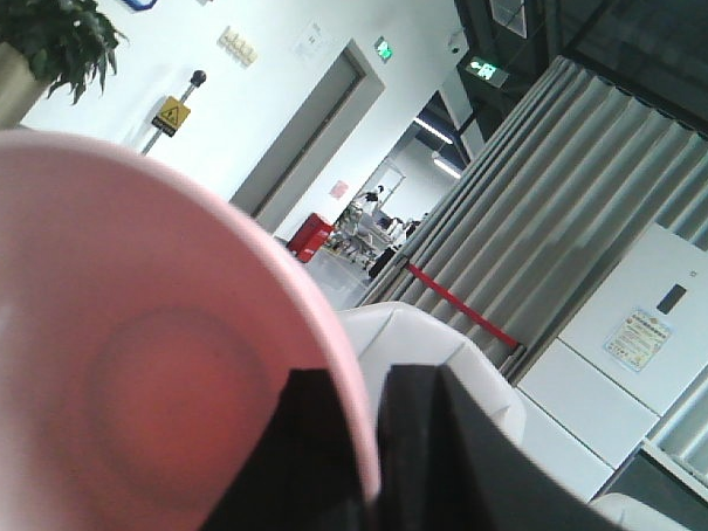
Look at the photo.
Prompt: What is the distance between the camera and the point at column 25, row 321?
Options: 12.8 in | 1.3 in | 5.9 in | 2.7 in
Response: 5.9 in

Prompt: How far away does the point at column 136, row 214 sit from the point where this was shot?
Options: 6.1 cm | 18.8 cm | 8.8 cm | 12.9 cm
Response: 12.9 cm

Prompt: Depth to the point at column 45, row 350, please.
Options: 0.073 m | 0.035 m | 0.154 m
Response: 0.154 m

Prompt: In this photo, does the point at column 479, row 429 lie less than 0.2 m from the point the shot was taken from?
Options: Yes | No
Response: Yes

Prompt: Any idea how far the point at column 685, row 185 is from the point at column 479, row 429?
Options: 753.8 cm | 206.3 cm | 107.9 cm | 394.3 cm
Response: 394.3 cm

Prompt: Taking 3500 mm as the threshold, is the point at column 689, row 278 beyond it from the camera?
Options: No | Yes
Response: No

